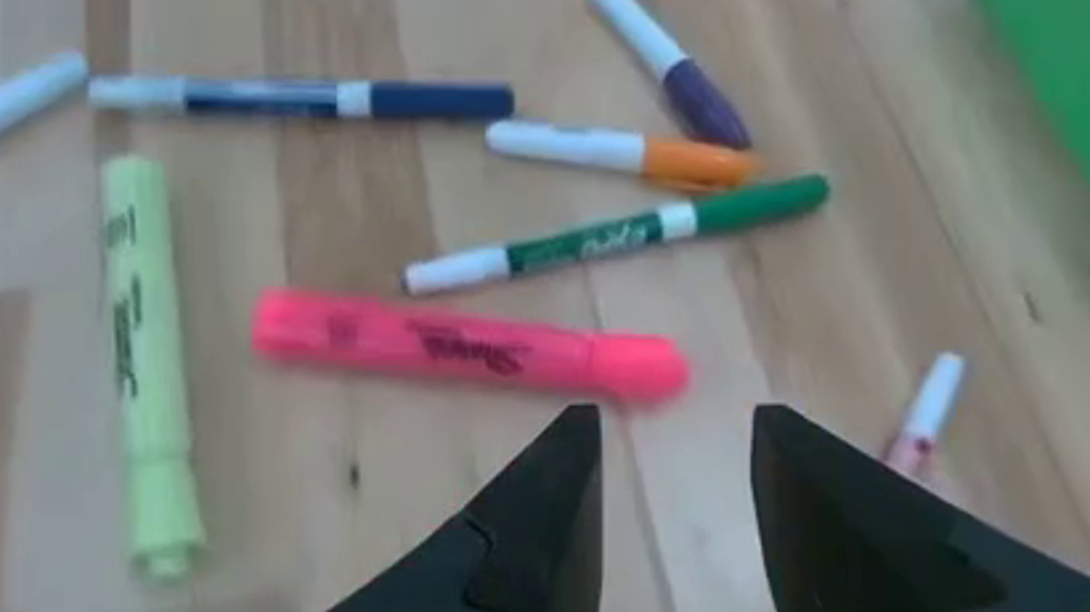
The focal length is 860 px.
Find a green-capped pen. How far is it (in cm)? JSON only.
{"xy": [619, 237], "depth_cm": 26.5}
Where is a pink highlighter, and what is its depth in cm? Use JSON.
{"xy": [465, 345], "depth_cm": 23.8}
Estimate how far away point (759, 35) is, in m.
0.32
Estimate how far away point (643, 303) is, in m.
0.27
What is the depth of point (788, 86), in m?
0.31
